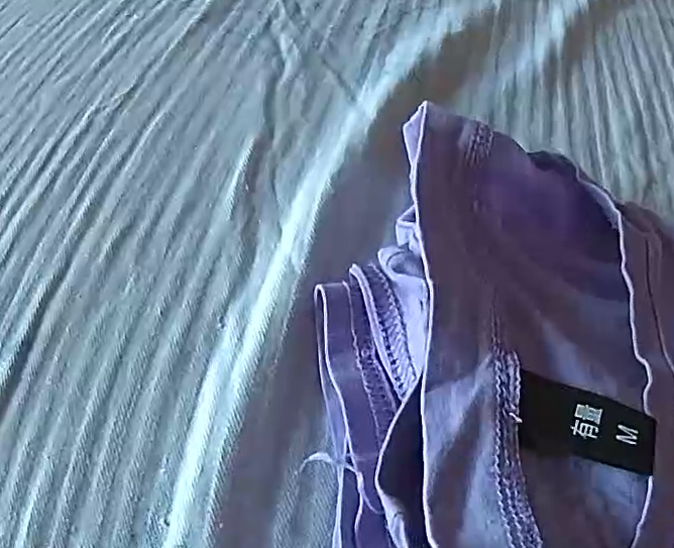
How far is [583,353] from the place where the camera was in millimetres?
141

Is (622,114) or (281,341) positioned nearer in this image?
(281,341)

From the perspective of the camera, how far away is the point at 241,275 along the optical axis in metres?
0.19

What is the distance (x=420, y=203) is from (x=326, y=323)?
4.3 cm

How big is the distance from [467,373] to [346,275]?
71mm

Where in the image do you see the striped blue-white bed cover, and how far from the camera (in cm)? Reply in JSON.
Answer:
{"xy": [26, 254], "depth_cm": 19.8}

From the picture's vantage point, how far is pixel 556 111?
0.26 metres

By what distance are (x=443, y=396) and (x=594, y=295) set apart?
5.9cm

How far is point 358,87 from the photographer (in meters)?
0.26

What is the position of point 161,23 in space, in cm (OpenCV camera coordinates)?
(-9.3, -13.1, 29.5)

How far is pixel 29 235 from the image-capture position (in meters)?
0.20

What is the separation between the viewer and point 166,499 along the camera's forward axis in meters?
0.15

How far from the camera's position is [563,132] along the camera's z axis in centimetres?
24.9

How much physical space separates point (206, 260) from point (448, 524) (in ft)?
0.39

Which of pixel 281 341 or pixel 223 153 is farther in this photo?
pixel 223 153

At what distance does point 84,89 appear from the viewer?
25.9cm

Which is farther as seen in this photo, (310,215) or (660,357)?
(310,215)

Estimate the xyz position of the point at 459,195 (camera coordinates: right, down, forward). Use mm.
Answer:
(31, -21, 162)
